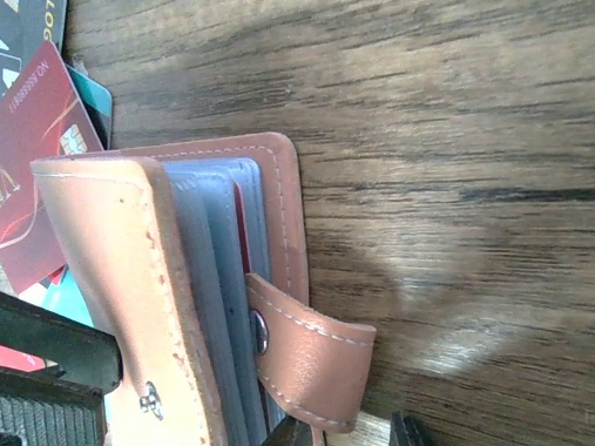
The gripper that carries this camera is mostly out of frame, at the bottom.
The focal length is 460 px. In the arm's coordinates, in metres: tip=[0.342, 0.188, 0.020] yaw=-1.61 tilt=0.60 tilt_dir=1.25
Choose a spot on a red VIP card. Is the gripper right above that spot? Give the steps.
Red VIP card: at (39, 120)
Spot straight below the gripper: (371, 425)
Offset right in the image ~ -0.112 m
Offset up in the image ~ 0.067 m
Image right, in the arm's axes = (cos(yaw), sin(yaw)) = (cos(-1.61), sin(-1.61)) = (-0.039, -0.999)
Image up, in the arm's axes = (-sin(yaw), cos(yaw)) = (0.999, -0.039)
Move = offset right * image right + offset up * image up = -0.112 * (-0.039, -0.999) + 0.067 * (0.999, -0.039) = (0.071, 0.109) m
New position = tip + move = (0.342, 0.188) + (0.071, 0.109) = (0.413, 0.297) m
Length of the move = sqrt(0.071**2 + 0.109**2) = 0.130 m
Lined up (within 0.02 m)? 0.130 >= 0.02, so no
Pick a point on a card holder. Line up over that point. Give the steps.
Card holder: at (109, 207)
Spot straight below the gripper: (371, 425)
Offset right in the image ~ -0.039 m
Offset up in the image ~ 0.049 m
Image right, in the arm's axes = (cos(yaw), sin(yaw)) = (cos(-1.61), sin(-1.61)) = (-0.039, -0.999)
Image up, in the arm's axes = (-sin(yaw), cos(yaw)) = (0.999, -0.039)
Move = offset right * image right + offset up * image up = -0.039 * (-0.039, -0.999) + 0.049 * (0.999, -0.039) = (0.050, 0.037) m
New position = tip + move = (0.342, 0.188) + (0.050, 0.037) = (0.392, 0.225) m
Length of the move = sqrt(0.050**2 + 0.037**2) = 0.062 m
Lined up to begin with (within 0.02 m)? 0.062 >= 0.02, so no
